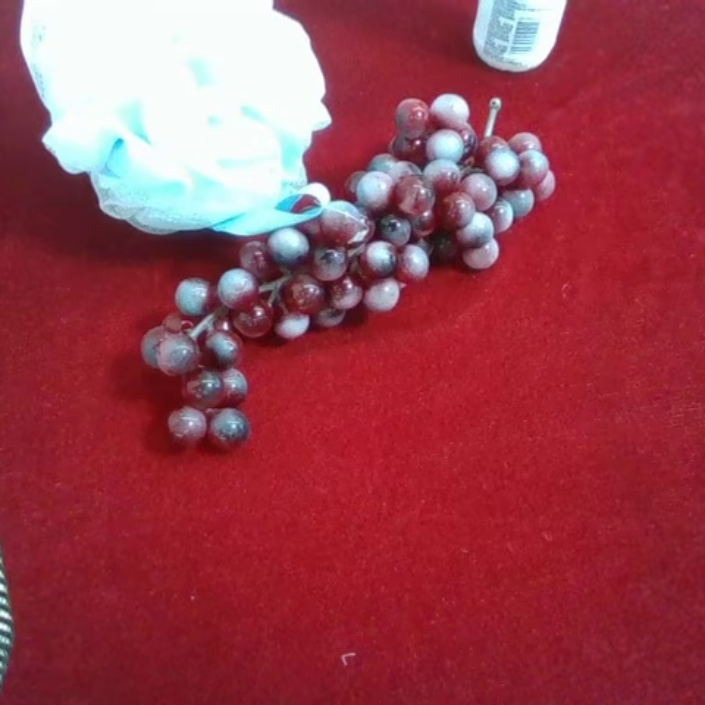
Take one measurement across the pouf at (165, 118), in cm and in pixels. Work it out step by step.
True span ~ 13.3 cm
Edge pixels: (50, 118), (329, 118)
Span in the image = 329 - 50 = 279 px
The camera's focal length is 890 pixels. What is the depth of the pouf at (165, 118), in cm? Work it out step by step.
Depth = focal length * true span / span in the image = 890 * 13.3 / 279 = 42.4 cm
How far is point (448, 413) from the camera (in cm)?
42.0
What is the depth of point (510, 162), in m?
0.46
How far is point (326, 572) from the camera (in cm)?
37.4
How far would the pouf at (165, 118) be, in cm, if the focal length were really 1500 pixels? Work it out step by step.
Depth = focal length * true span / span in the image = 1500 * 13.3 / 279 = 71.5 cm
